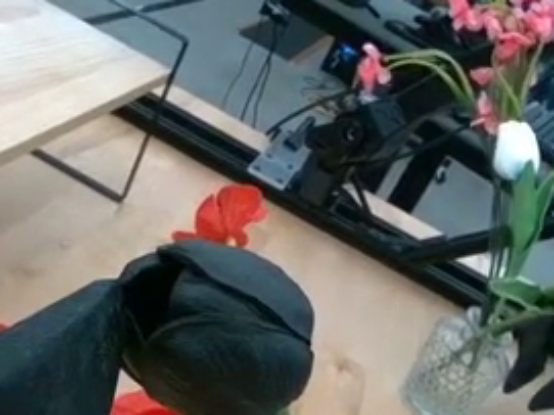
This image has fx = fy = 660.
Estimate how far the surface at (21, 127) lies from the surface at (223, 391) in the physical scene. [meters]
0.332 m.
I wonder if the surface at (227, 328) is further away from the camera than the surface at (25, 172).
No.
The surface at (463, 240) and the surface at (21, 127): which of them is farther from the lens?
The surface at (463, 240).
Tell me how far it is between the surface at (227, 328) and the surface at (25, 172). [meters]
0.564 m.
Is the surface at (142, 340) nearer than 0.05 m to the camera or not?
No.
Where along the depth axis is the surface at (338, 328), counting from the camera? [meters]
0.641 m.
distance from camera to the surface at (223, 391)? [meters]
0.119 m.
